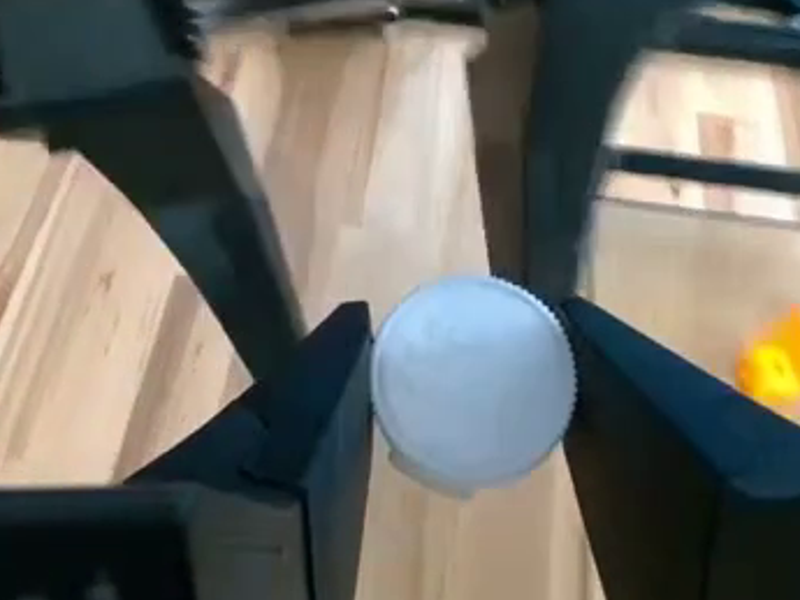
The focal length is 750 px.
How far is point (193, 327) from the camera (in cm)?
41.5
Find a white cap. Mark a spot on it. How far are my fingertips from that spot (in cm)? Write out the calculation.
Where the fingertips would meet: at (470, 330), depth: about 10.9 cm
White cap: at (471, 355), depth: about 9.3 cm
Forward = object depth - fingertip depth = 9.3 - 10.9 = -1.6 cm
Right of the fingertips: about -0.1 cm
Down from the fingertips: about 0.0 cm
Straight-line distance = sqrt(forward^2 + right^2 + down^2) = sqrt((-1.6)^2 + (-0.1)^2 + 0.0^2) = 1.6 cm
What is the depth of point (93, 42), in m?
0.126
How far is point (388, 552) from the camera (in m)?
0.360
